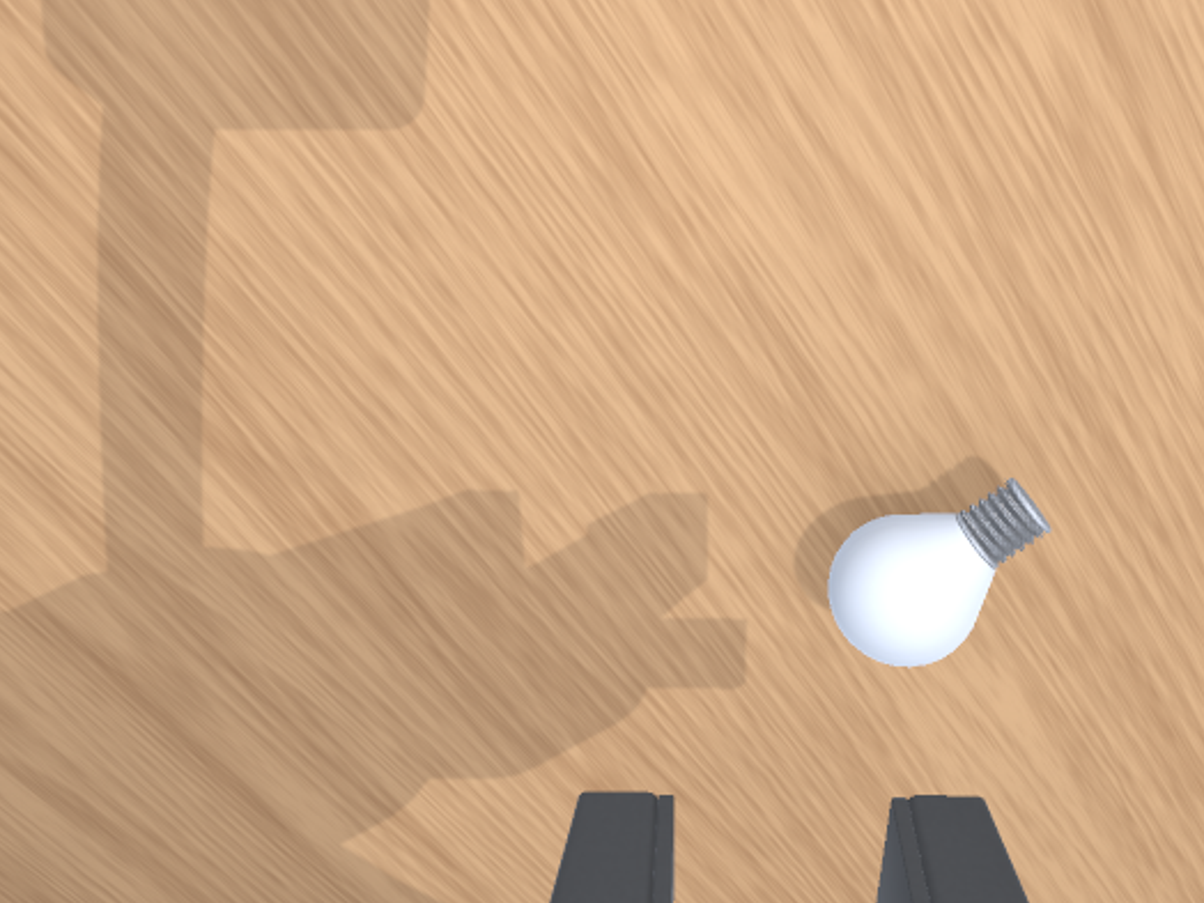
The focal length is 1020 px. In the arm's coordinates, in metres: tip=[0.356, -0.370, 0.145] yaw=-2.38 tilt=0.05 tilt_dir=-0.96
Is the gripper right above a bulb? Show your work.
Bulb: at (927, 575)
Spot straight below the gripper: (744, 476)
Error right in the image ~ 0.031 m
Error up in the image ~ -0.006 m
Image right, in the arm's axes = (cos(yaw), sin(yaw)) = (cos(-2.38), sin(-2.38)) = (-0.724, -0.690)
Image up, in the arm's axes = (-sin(yaw), cos(yaw)) = (0.690, -0.724)
Move = error right * image right + error up * image up = 0.031 * (-0.724, -0.690) + (-0.006) * (0.690, -0.724) = (-0.027, -0.017) m
Target = tip + move = (0.356, -0.370) + (-0.027, -0.017) = (0.329, -0.387) m
Length of the move = sqrt((-0.027)**2 + (-0.017)**2) = 0.032 m
Lined up (within 0.02 m)? 0.032 >= 0.02, so no
